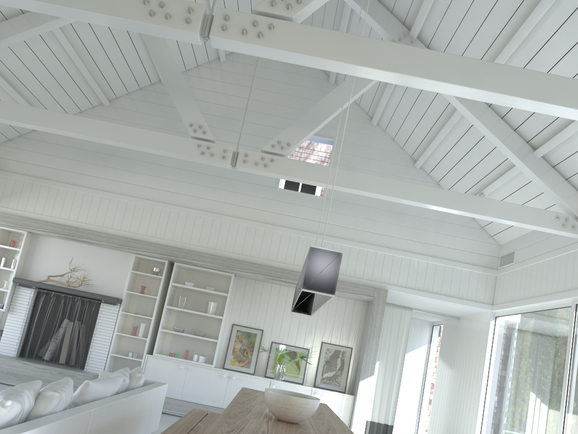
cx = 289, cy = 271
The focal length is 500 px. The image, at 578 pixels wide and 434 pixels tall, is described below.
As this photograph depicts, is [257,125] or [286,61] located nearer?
[286,61]

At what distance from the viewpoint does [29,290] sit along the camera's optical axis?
24.7 feet

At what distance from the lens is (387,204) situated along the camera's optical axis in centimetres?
785

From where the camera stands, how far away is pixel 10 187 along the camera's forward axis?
7.71 meters

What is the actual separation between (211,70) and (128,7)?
203 inches

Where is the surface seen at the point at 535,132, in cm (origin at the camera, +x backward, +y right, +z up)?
(-544, 270, 152)

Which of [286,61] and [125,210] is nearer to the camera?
[286,61]

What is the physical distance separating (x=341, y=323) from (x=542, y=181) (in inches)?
141

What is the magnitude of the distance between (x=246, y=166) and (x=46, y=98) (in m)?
3.83

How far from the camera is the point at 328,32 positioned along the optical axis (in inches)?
127

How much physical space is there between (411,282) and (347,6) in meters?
3.96

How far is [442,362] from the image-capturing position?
9.42 meters

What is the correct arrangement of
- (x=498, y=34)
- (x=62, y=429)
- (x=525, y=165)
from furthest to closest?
1. (x=525, y=165)
2. (x=498, y=34)
3. (x=62, y=429)

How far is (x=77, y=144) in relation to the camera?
7.84m

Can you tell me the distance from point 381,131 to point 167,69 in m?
3.75

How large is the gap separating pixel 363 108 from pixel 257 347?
4190 mm

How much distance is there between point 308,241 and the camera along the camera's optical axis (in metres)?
7.73

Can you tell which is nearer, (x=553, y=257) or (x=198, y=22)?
(x=198, y=22)

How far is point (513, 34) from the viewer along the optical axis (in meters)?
4.73

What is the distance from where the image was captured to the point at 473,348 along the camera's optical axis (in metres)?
8.06

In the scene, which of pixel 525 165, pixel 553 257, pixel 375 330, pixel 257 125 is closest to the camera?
pixel 525 165

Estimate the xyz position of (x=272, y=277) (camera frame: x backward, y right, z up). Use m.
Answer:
(-7.53, -0.25, -0.09)

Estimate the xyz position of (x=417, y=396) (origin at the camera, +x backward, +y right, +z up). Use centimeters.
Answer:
(-1046, 270, -262)
